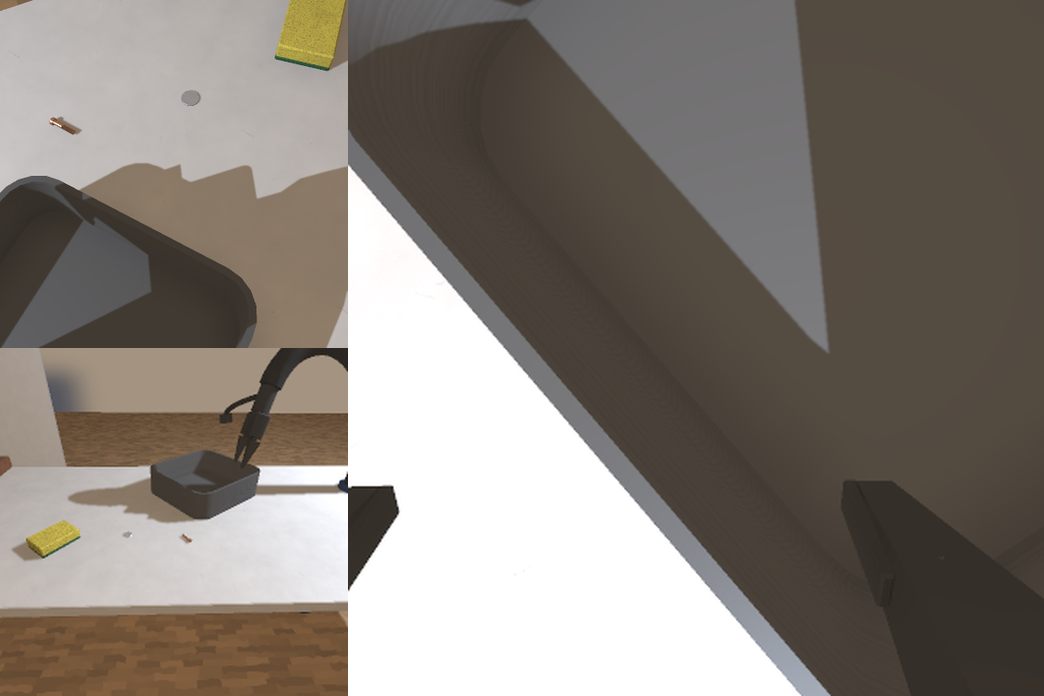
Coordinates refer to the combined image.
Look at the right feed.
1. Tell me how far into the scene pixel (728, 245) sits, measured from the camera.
The camera is 22.9 centimeters from pixel (728, 245).
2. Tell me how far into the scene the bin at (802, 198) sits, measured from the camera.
The camera is 22.1 centimeters from the bin at (802, 198).
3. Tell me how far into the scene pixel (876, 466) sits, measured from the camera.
The camera is 23.0 centimeters from pixel (876, 466).
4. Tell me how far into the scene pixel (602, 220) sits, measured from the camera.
The camera is 23.7 centimeters from pixel (602, 220).
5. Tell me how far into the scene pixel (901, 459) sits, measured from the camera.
The camera is 22.7 centimeters from pixel (901, 459).
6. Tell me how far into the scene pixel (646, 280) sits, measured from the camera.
The camera is 23.7 centimeters from pixel (646, 280).
